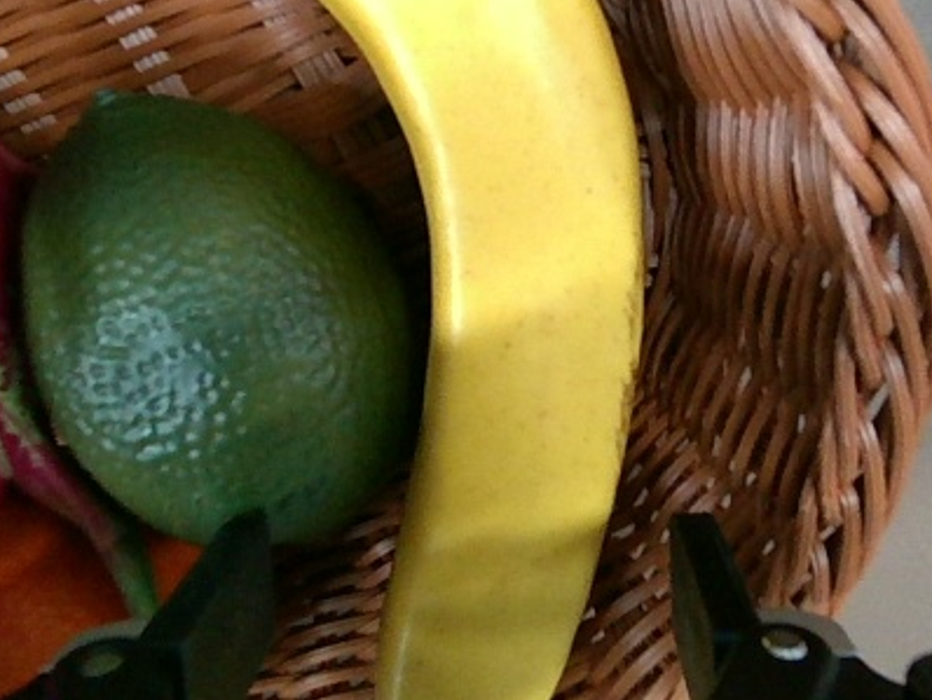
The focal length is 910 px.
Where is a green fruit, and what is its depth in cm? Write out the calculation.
Position in the image: (214, 317)
Edges: (222, 108), (222, 530)
Size in pixels = 530 - 108 = 422 px
True size ≈ 6.9 cm
Distance from the camera = focal length × true size / size in pixels = 910 × 6.9 / 422 = 14.9 cm
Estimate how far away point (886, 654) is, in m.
0.232
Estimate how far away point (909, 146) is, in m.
0.120
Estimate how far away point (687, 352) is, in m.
0.177
